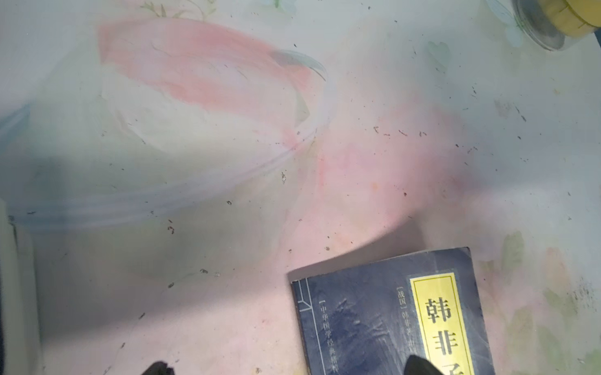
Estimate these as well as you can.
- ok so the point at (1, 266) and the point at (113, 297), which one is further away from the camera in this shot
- the point at (113, 297)
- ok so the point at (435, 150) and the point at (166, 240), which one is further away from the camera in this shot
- the point at (435, 150)
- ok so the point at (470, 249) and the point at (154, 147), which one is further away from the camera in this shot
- the point at (470, 249)
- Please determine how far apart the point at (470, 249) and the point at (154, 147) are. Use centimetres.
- 28.4cm
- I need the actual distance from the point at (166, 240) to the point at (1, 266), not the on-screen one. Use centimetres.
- 7.5cm
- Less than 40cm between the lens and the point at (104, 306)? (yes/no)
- yes
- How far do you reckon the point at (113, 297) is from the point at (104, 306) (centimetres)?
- 0.6cm
